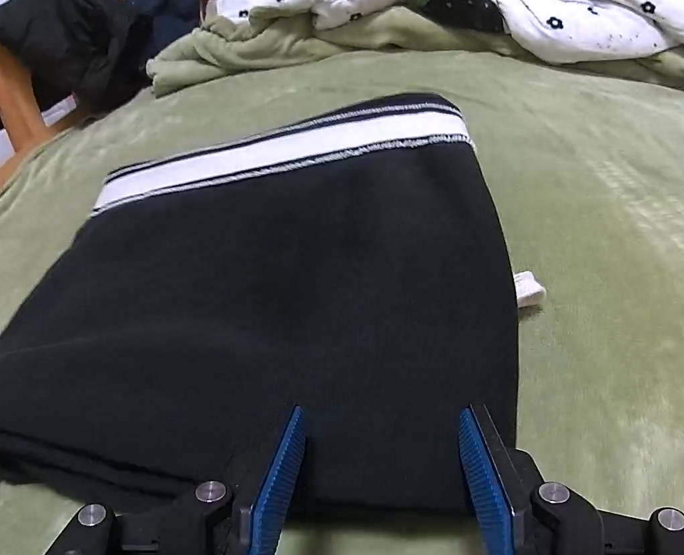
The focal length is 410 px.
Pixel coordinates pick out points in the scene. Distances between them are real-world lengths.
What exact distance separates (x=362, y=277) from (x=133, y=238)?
177mm

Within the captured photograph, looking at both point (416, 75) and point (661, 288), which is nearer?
point (661, 288)

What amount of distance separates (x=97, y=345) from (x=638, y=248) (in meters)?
0.32

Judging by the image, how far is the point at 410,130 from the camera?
0.23 metres

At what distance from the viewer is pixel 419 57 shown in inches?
23.73

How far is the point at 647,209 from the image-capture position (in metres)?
0.24

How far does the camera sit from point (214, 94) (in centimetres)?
65.3

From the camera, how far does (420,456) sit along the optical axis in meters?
0.12

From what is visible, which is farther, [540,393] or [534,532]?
[540,393]

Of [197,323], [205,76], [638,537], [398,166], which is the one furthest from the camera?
[205,76]

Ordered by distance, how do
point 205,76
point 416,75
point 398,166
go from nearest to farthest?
point 398,166 < point 416,75 < point 205,76

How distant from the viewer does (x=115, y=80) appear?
792mm

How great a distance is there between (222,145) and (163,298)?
0.15 metres

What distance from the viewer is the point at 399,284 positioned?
0.17m

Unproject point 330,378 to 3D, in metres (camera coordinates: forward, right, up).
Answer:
(0.150, -0.004, -0.037)

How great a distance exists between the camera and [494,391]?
0.434ft

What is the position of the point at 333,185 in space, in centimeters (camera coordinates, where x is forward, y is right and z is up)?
(22.3, -0.5, 5.1)

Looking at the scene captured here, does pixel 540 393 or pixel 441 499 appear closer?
pixel 441 499

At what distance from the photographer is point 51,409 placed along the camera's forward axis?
16.1 cm

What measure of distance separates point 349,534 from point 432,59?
2.143 ft

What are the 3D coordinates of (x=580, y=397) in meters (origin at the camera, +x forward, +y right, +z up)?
(0.155, 0.105, -0.052)

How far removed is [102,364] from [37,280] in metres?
0.23

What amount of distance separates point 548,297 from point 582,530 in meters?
0.17
